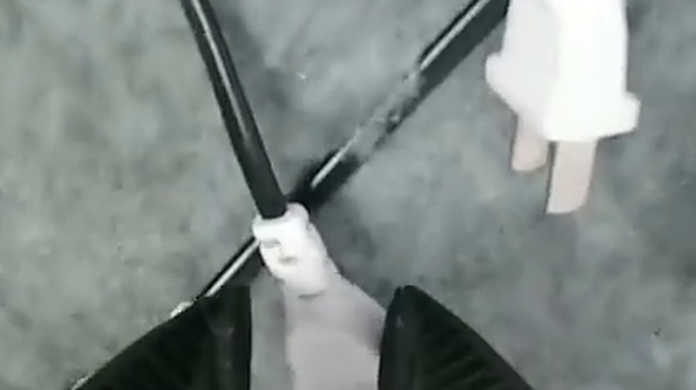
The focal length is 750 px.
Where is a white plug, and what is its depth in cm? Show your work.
Position in the image: (334, 360)
Endpoints: (287, 322), (375, 301)
Span in the image = sqrt((375 - 287)^2 + (322 - 301)^2) = 90 px
Real span ≈ 1.7 cm
Depth = focal length * real span / span in the image = 750 * 1.7 / 90 = 14.2 cm
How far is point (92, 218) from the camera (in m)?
0.134
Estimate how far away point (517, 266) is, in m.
0.140
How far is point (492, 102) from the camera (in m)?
0.128
